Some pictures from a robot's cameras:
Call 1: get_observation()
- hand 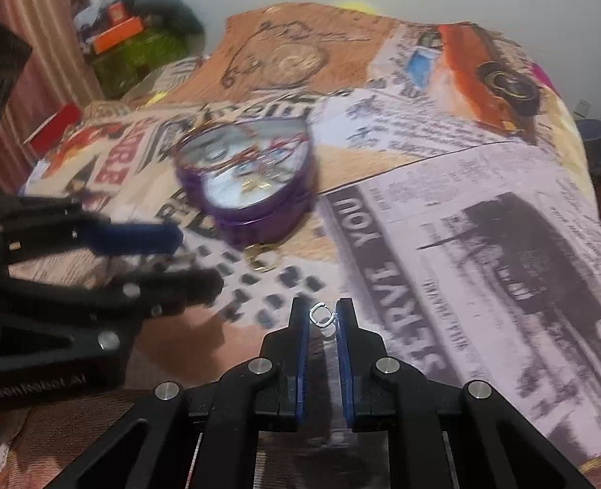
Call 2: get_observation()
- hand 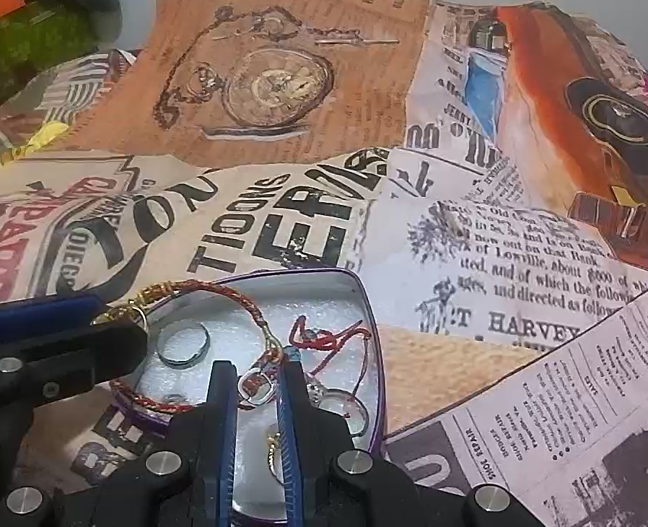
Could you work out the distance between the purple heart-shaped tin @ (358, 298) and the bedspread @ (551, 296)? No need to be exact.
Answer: about 10 cm
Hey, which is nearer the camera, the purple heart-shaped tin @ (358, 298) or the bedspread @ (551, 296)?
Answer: the purple heart-shaped tin
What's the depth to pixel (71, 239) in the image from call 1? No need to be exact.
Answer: about 11 cm
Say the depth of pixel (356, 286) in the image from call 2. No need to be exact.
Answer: about 17 cm
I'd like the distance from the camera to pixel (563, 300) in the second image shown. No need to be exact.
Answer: about 20 cm
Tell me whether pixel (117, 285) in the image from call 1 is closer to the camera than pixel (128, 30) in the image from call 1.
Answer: yes
